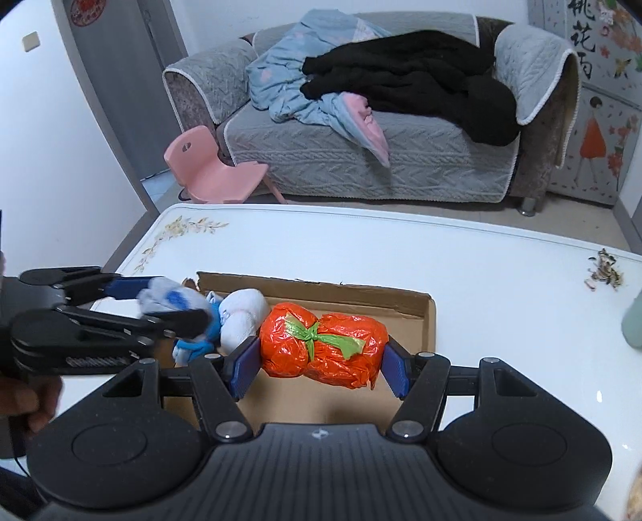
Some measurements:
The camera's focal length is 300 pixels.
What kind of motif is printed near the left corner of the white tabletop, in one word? Floral
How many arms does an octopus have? An octopus has eight arms.
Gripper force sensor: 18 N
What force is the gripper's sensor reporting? The gripper's force sensor reports 18 N.
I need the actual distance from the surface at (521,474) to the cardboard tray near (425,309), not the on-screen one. Approximately 259 millimeters.
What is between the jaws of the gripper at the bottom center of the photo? A shiny red-orange plastic package with a green ribbon-like print is between its jaws.
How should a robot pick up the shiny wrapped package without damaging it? Grip it gently around the middle so the thin wrapping doesn't tear.
